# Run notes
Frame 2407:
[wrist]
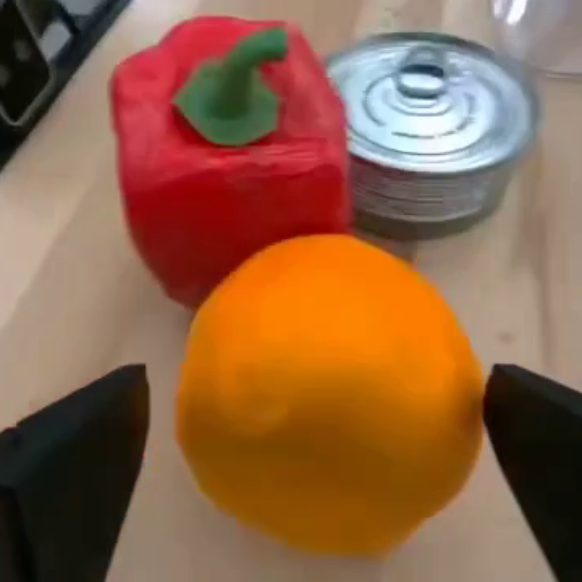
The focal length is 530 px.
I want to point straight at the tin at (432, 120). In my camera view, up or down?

up

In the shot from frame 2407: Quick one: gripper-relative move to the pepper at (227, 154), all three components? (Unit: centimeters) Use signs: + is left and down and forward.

2.0, -4.3, 3.8

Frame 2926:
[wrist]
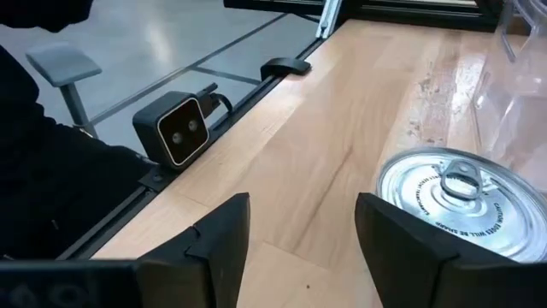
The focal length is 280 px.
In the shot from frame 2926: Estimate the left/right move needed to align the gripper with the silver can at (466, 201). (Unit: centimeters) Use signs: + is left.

-9.4

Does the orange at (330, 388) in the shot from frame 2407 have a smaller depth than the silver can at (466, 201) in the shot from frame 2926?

yes

